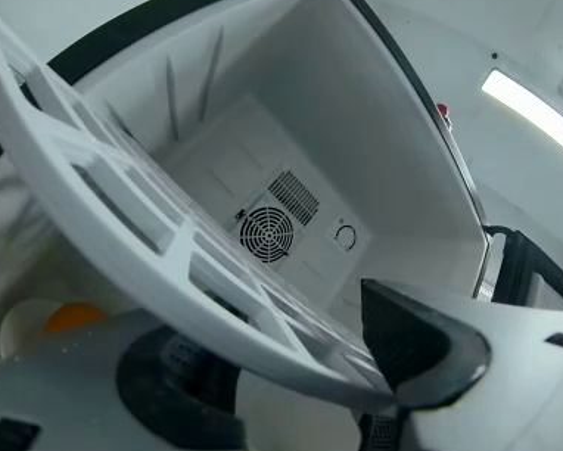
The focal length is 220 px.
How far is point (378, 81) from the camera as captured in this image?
0.527 feet

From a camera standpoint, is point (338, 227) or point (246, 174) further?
point (338, 227)

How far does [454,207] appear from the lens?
0.22 meters

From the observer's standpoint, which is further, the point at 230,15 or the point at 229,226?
the point at 229,226

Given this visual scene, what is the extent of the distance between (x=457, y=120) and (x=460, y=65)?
0.62 m

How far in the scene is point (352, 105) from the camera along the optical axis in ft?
0.66

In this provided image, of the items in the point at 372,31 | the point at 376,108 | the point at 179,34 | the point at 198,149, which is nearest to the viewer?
the point at 179,34

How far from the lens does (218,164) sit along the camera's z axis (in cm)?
28.8

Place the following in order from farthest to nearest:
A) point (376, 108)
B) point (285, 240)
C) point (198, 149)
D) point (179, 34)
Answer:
point (285, 240), point (198, 149), point (376, 108), point (179, 34)

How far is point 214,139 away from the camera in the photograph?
0.28m

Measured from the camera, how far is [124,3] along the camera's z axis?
0.967 ft

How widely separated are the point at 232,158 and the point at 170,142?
0.09 m

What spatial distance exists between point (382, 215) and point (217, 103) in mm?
297

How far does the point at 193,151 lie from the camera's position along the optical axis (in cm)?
27.2

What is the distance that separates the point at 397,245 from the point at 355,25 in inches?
12.82

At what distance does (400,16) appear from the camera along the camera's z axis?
1229 mm

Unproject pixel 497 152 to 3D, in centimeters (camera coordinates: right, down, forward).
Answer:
(230.6, -64.2, 167.6)

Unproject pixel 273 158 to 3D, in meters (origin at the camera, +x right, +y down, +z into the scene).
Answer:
(-0.013, -0.098, 0.317)

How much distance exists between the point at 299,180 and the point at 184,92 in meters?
0.22

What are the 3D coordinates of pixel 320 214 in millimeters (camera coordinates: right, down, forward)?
(63, -17, 360)

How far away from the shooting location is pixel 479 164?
1944 millimetres

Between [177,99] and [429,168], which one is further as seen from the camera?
[429,168]

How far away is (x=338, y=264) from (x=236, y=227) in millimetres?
188
